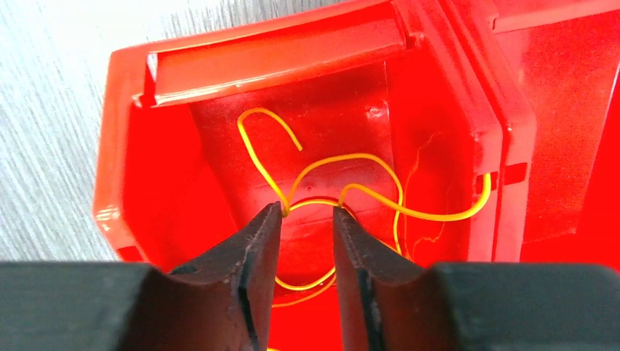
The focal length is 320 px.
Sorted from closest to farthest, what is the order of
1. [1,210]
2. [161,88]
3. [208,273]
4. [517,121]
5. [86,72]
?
[208,273] → [517,121] → [161,88] → [86,72] → [1,210]

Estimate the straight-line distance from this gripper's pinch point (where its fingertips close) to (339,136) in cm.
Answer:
4.6

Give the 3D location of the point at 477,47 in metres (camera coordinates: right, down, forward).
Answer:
(0.052, -0.040, 0.099)

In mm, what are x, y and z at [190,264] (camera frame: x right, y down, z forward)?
(-31, 22, 79)

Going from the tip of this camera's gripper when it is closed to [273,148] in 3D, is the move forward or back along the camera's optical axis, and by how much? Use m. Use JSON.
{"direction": "forward", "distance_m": 0.019}

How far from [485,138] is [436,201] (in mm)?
48

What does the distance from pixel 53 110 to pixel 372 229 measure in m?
0.18

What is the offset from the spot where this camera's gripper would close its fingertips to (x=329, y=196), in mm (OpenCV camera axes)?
(13, -5, 35)

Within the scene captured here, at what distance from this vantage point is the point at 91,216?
179 millimetres

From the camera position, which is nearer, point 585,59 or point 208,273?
point 208,273

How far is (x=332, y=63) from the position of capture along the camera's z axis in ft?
0.36

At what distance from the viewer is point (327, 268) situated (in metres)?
0.21

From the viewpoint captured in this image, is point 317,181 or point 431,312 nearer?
point 431,312

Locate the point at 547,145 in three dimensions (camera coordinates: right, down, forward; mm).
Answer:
(136, -18, 181)

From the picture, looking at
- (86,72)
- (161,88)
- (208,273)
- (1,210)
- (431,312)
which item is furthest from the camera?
(1,210)

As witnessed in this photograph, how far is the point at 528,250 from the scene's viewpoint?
0.21 meters

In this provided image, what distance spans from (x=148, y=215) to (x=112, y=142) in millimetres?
26

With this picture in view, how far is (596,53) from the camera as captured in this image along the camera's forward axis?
159 millimetres

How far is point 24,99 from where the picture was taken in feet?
0.48

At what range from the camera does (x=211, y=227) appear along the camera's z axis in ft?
0.51

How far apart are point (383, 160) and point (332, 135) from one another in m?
0.03

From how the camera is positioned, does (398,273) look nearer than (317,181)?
Yes

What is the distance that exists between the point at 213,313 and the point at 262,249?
4.9cm

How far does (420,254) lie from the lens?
17.0 centimetres

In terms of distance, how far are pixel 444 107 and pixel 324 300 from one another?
0.15 meters

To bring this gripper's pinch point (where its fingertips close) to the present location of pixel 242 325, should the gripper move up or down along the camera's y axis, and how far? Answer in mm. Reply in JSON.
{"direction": "down", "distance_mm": 20}

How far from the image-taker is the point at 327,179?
179mm
